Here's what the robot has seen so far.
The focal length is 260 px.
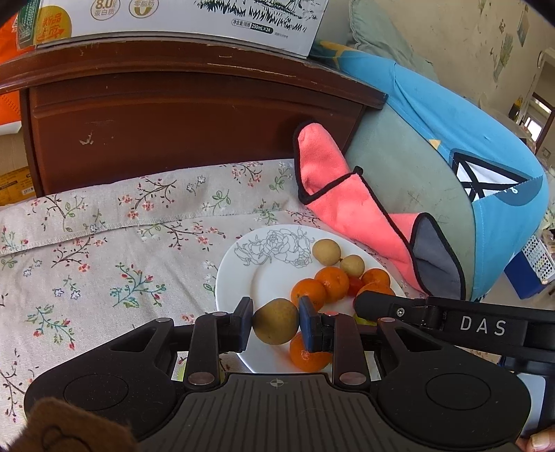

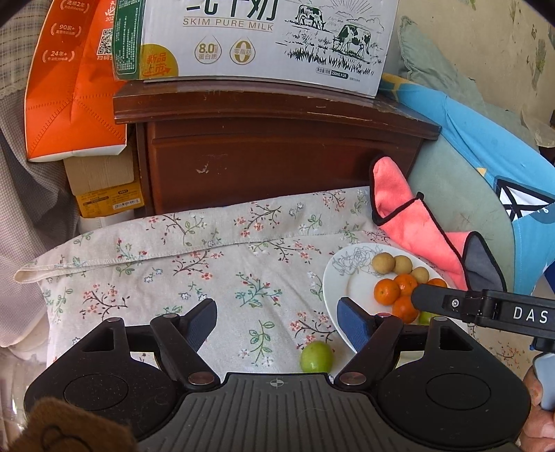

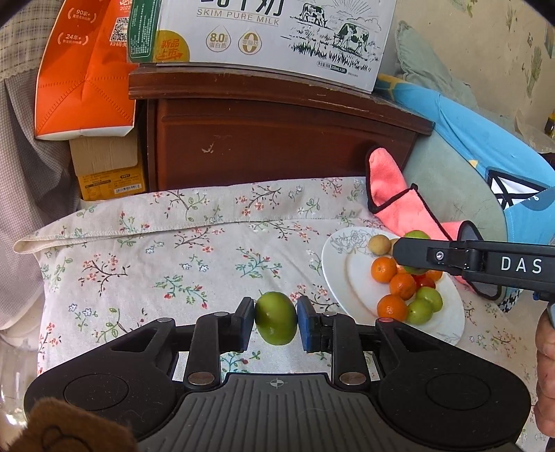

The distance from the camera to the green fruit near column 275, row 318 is 13.7 centimeters.
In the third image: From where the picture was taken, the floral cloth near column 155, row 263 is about 24.4 centimeters away.
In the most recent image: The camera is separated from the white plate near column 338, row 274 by 26.9 centimeters.
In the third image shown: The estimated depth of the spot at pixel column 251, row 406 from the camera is 5.1 centimeters.
